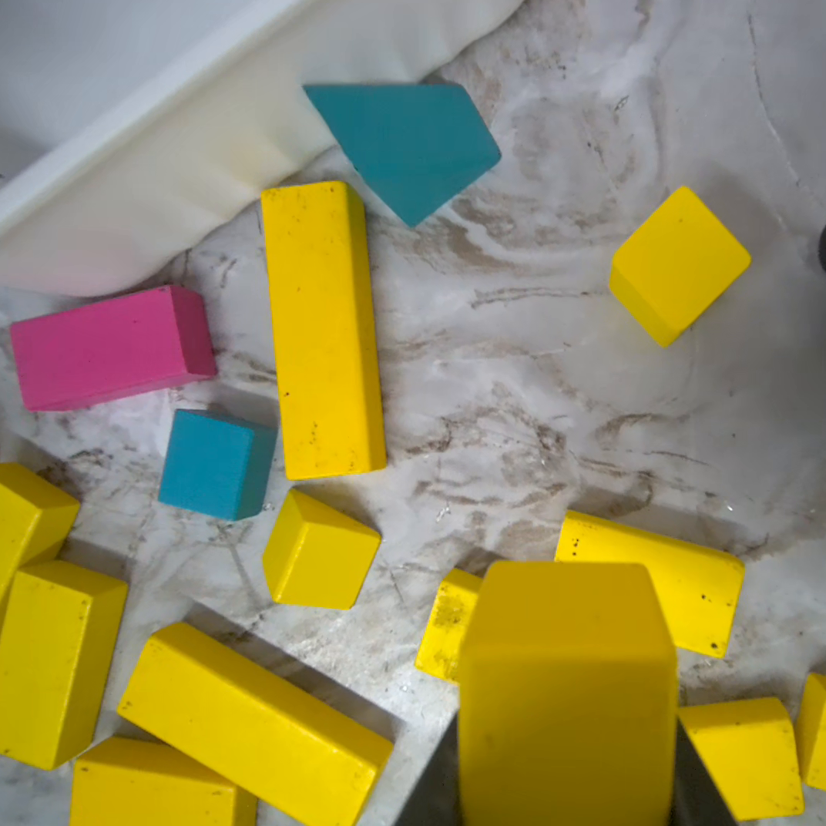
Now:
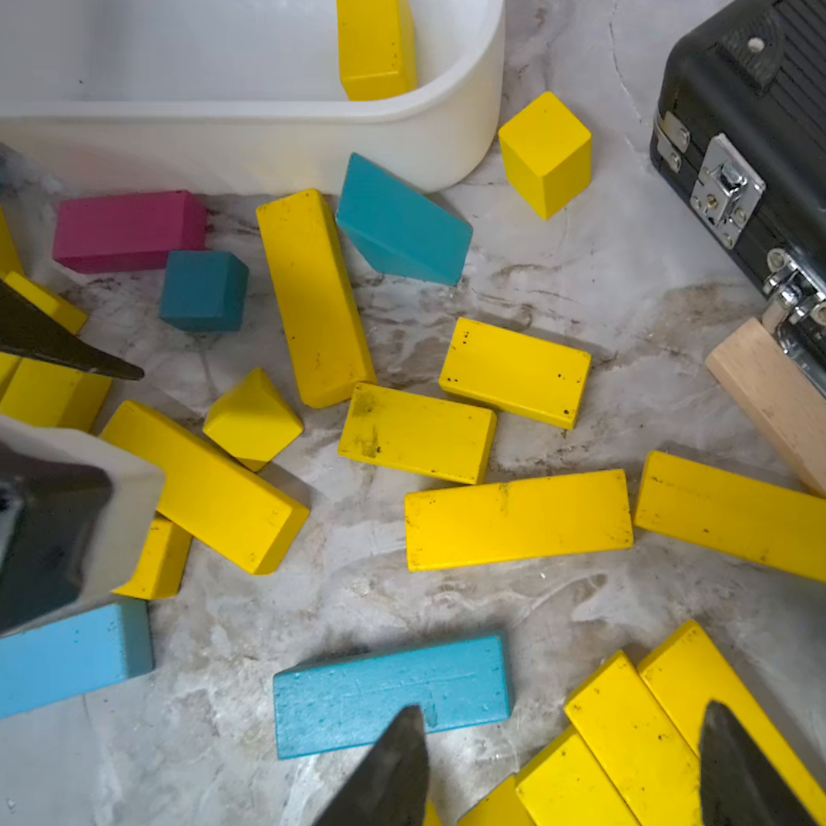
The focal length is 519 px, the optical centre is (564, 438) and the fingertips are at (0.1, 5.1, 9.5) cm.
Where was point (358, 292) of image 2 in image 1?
[419, 460]
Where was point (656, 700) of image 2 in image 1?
out of view
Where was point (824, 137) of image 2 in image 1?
out of view
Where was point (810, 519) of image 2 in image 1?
out of view
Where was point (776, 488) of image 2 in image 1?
out of view
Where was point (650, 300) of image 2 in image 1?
[812, 462]
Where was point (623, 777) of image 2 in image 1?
out of view
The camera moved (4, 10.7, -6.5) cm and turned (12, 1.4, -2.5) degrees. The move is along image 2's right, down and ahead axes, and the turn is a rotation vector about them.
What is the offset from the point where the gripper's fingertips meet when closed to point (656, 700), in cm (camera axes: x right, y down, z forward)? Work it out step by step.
In image 1: out of view, so can't triangulate
Depth: about 19.6 cm
Right of the camera: about 3.5 cm
Down from the camera: about 9.2 cm
Offset = (right, down, depth) - fingertips = (3.5, 9.2, 19.6) - (0.1, 5.1, 9.5) = (3.4, 4.1, 10.1) cm
Between the fingers? no
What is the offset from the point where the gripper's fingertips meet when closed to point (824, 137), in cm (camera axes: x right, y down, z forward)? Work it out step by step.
In image 1: out of view, so can't triangulate
Depth: about 18.3 cm
Right of the camera: about 9.2 cm
Down from the camera: about -9.9 cm
Offset = (right, down, depth) - fingertips = (9.2, -9.9, 18.3) - (0.1, 5.1, 9.5) = (9.1, -15.0, 8.8) cm
Between the fingers? no
